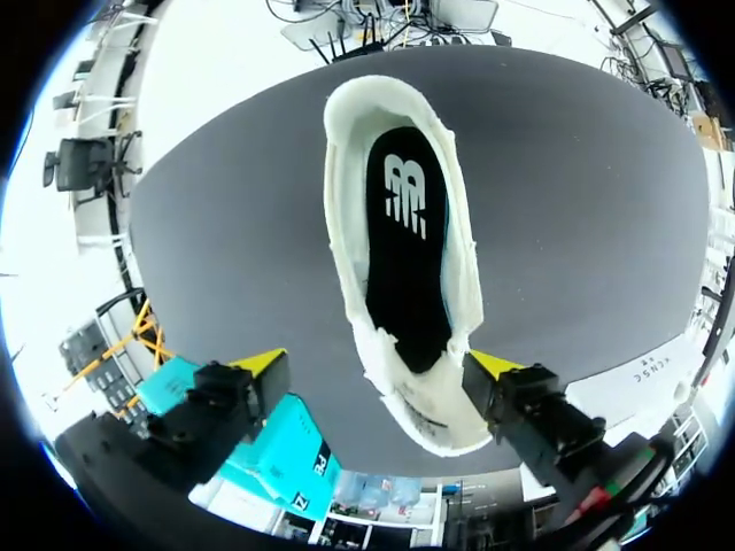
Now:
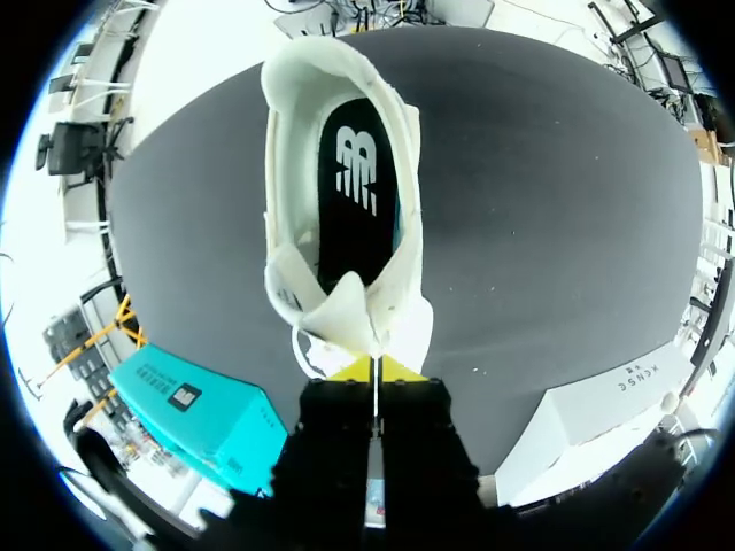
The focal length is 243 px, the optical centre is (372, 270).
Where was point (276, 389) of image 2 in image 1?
[312, 396]
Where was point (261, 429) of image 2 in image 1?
[299, 436]
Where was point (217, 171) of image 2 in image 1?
[247, 190]
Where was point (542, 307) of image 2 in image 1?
[564, 304]
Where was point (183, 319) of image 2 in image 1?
[215, 334]
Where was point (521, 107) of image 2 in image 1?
[538, 118]
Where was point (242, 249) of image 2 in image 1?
[279, 266]
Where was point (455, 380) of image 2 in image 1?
hidden
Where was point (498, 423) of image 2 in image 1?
hidden
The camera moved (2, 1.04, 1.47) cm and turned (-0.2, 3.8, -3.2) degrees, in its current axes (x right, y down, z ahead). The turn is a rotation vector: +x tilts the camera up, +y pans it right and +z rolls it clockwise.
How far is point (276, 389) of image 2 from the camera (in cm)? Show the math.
Same point in image 1: (312, 396)
Lens distortion: too large to triangulate
Estimated depth ≈ 30.1 cm
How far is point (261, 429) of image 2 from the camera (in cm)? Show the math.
Same point in image 1: (299, 436)
Lens distortion: too large to triangulate
Estimated depth ≈ 27.7 cm
